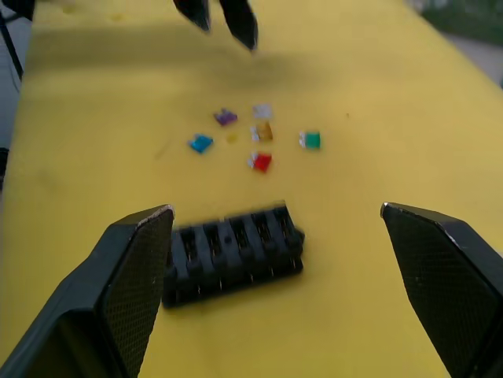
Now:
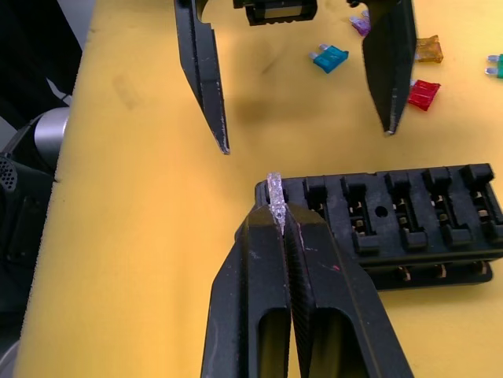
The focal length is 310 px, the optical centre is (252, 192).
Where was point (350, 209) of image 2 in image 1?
[211, 241]
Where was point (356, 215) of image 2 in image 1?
[215, 244]
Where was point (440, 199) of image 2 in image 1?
[263, 227]
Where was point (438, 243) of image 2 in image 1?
[260, 253]
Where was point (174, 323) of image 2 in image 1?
hidden
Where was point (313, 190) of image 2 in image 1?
[186, 234]
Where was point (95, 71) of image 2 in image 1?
[19, 165]
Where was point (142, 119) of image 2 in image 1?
[63, 199]
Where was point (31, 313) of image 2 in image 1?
out of view
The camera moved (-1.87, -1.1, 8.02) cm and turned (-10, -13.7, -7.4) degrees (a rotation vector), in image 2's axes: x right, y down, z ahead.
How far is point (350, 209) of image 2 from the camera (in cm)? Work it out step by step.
Same point in image 1: (211, 241)
Lens distortion: small
Corrected for the turn = (211, 241) rotated by (10, 13.7, 7.4) degrees = (283, 185)
Disparity in x = 283 - 350 = -67 px
Pixels from centre = 283 - 252 = 31 px
Depth = (focal length · move right - pixels from centre · move ahead) / disparity = (310 · (-1.87) - 31 · 8.02) / (-67) = (-579.7 - 248.62) / (-67) = -828.32 / (-67) = 12.4 cm
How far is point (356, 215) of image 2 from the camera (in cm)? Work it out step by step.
Same point in image 1: (215, 244)
Lens distortion: small
Corrected for the turn = (215, 244) rotated by (10, 13.7, 7.4) degrees = (287, 189)
Disparity in x = 287 - 356 = -69 px
Pixels from centre = 287 - 252 = 35 px
Depth = (focal length · move right - pixels from centre · move ahead) / disparity = (310 · (-1.87) - 35 · 8.02) / (-69) = (-579.7 - 280.7) / (-69) = -860.4 / (-69) = 12.5 cm
